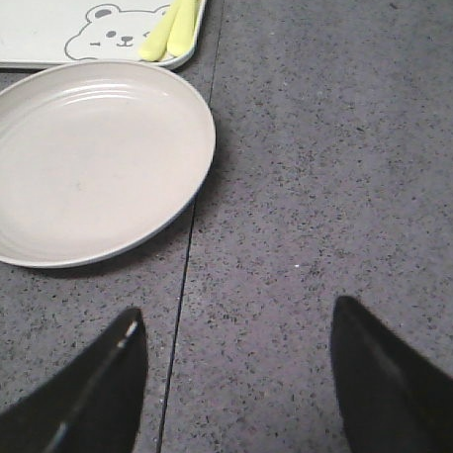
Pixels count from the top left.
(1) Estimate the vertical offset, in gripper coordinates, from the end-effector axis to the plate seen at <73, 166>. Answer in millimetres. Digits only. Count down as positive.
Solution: 32
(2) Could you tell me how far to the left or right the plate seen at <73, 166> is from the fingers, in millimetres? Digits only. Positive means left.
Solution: 125
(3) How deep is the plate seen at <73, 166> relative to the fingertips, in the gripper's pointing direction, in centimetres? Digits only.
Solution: 26.4
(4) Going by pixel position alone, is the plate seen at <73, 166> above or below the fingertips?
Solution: above
